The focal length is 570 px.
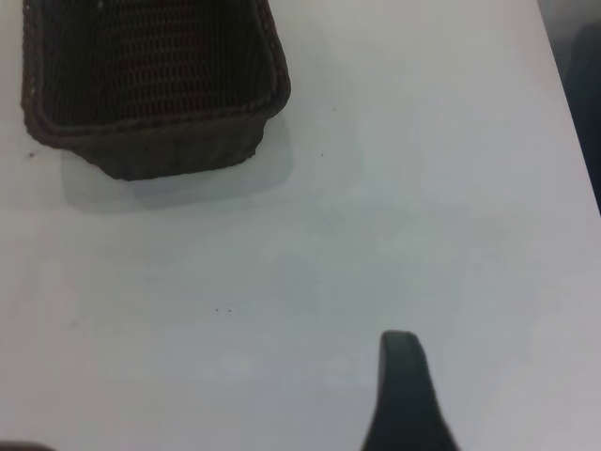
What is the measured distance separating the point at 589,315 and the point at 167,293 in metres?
0.34

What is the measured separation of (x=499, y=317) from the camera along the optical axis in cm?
46.2

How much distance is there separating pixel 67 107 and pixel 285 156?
18.9 cm

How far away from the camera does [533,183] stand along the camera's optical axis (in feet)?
1.74

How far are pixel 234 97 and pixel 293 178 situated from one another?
0.341 feet

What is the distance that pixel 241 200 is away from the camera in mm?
503

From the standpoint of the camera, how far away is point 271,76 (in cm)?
44.2

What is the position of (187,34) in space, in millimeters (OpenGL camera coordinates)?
(-110, 200, -586)

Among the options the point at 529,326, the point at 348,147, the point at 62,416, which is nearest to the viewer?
the point at 62,416

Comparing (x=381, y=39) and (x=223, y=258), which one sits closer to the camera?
(x=223, y=258)

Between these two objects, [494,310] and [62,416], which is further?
[494,310]

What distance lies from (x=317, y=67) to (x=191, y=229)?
0.23m

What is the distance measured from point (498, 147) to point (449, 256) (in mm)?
135

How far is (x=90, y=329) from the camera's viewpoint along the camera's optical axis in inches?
17.17

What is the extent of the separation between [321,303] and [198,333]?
9.9 cm

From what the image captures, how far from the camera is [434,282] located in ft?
1.55

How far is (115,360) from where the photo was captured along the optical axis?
425 mm

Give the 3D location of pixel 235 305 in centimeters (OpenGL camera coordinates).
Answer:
(-4.8, -6.0, -45.2)

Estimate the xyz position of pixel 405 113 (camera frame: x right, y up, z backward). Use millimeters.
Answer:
(109, 116, -566)

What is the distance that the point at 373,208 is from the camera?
0.51 metres

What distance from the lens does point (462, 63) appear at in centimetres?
60.6

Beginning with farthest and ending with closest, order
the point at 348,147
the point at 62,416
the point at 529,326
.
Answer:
the point at 348,147, the point at 529,326, the point at 62,416
